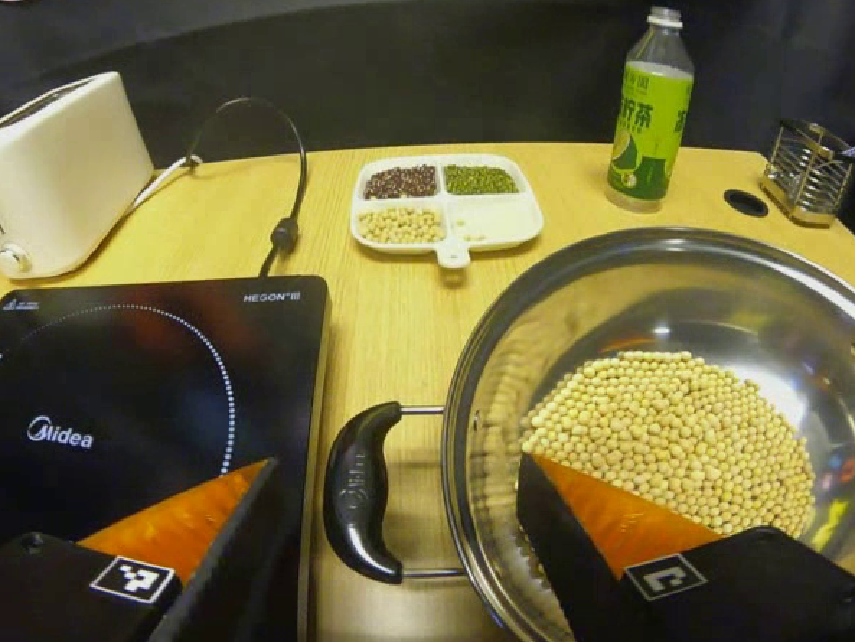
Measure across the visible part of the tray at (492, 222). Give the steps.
Actual size ≈ 15.4 cm
Opposite edges: (351, 212), (539, 212)
Size in the image = 539 - 351 = 188 px
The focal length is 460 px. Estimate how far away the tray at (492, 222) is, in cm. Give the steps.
Distance = focal length * actual size / size in the image = 460 * 15.4 / 188 = 37.7 cm
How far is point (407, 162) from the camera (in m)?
0.443
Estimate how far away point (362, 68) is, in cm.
50.1
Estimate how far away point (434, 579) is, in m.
0.158
